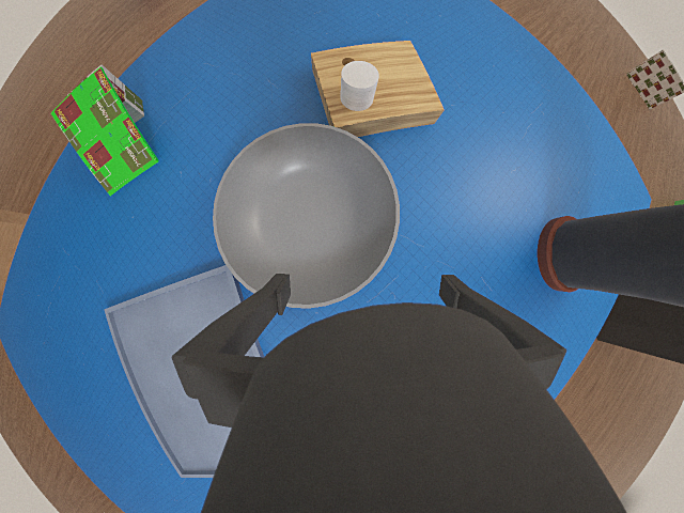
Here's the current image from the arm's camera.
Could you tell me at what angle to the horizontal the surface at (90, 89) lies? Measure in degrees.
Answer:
50 degrees.
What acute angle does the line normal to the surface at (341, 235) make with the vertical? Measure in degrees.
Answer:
4 degrees.
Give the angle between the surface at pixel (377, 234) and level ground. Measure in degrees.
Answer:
53 degrees.
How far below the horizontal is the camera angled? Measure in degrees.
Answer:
88 degrees.
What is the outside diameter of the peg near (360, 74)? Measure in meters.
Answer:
0.03 meters.
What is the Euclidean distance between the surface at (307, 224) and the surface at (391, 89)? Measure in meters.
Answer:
0.16 meters.
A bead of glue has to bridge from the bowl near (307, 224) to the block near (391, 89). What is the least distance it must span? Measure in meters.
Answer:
0.01 meters.
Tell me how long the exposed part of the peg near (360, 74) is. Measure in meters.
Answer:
0.04 meters.
